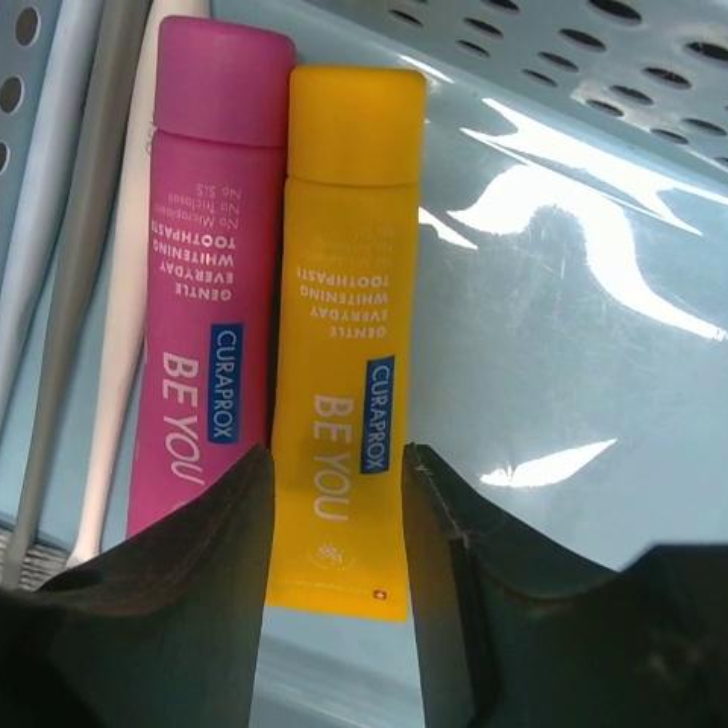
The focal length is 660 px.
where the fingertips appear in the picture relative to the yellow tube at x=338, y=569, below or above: Above.
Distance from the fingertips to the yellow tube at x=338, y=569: 5.2 cm.
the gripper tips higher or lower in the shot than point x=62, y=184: Lower.
